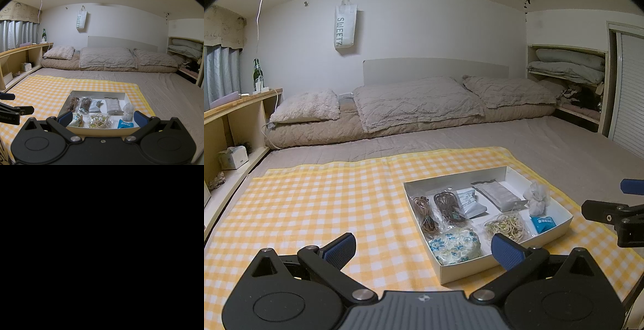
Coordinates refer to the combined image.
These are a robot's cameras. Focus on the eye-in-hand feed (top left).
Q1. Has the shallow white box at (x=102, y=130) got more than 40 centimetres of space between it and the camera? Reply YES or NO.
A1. NO

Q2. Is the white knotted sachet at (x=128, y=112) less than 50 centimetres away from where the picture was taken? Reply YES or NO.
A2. YES

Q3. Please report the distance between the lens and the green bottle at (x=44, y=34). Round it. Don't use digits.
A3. one hundred seven centimetres

